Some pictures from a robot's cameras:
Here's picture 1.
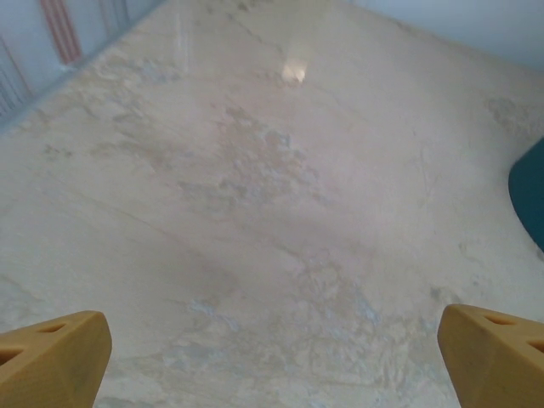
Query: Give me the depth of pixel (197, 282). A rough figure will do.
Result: 24cm
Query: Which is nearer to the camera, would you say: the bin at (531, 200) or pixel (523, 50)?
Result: the bin at (531, 200)
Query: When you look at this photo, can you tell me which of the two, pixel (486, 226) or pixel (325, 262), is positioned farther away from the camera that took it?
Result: pixel (486, 226)
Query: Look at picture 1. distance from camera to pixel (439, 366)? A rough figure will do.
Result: 24cm
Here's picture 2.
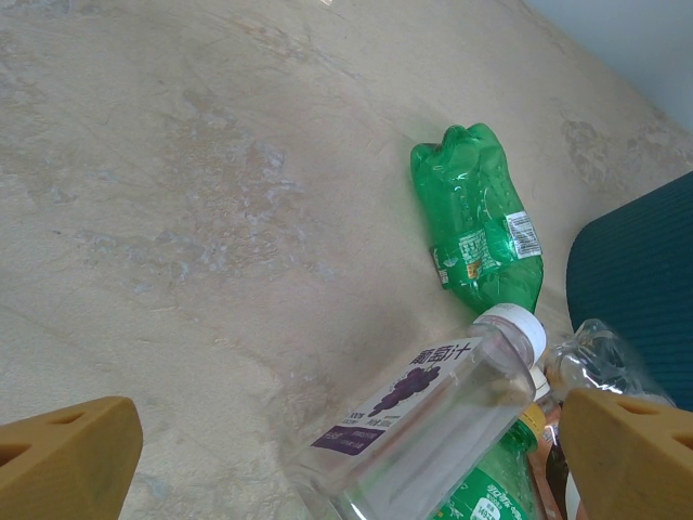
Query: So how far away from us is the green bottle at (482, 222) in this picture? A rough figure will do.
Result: 27cm
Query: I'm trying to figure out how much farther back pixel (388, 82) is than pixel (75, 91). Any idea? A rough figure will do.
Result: 10cm
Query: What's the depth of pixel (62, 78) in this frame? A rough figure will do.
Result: 23cm
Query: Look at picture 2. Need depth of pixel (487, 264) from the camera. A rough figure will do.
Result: 27cm
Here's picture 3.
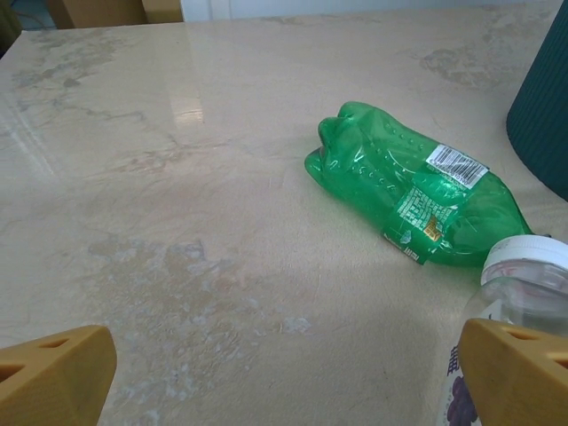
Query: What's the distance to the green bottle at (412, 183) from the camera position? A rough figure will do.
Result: 20cm
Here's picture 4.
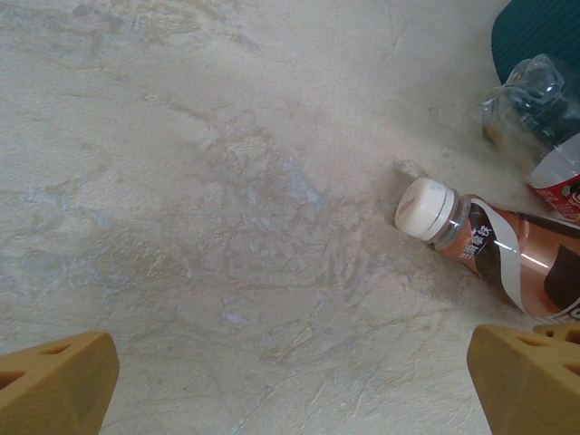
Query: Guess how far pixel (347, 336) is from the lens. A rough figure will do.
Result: 18cm
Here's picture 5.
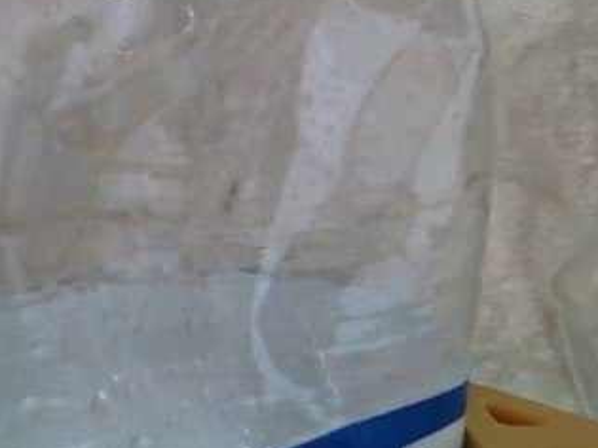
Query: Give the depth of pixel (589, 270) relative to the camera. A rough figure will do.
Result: 13cm
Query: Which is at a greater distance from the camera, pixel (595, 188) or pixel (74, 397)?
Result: pixel (595, 188)
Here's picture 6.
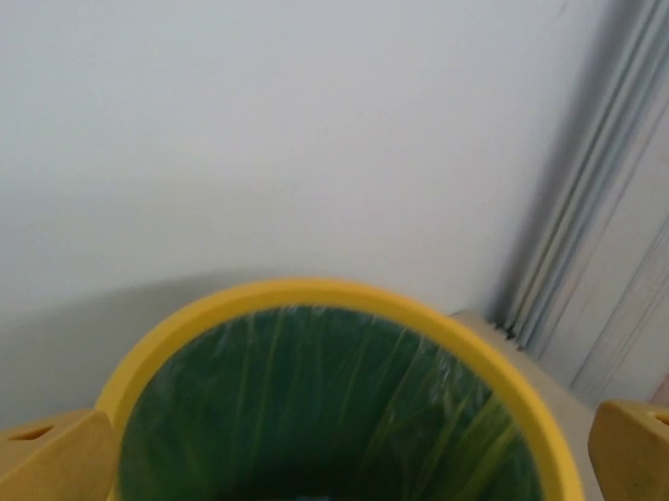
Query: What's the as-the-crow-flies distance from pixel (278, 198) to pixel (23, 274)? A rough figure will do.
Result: 27cm
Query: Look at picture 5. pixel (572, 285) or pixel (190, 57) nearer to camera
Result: pixel (190, 57)
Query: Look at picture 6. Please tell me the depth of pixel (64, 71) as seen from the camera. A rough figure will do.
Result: 40cm
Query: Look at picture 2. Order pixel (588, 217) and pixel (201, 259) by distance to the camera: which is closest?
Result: pixel (201, 259)
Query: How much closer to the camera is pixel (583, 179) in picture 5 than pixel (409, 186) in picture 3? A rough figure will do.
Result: 8cm
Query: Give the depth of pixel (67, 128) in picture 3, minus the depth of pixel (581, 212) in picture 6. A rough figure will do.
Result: -47cm
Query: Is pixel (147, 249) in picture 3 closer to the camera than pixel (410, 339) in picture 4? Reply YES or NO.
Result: NO
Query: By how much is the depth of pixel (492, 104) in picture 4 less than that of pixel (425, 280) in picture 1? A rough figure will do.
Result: 4cm
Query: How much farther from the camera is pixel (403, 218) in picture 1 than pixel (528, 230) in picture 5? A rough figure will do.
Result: 19cm
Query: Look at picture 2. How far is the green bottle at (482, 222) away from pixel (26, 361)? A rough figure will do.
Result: 26cm
